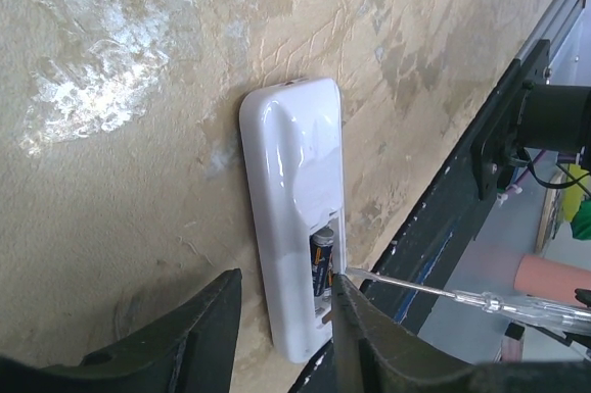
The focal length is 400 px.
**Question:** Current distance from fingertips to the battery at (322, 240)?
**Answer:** 3.1 cm

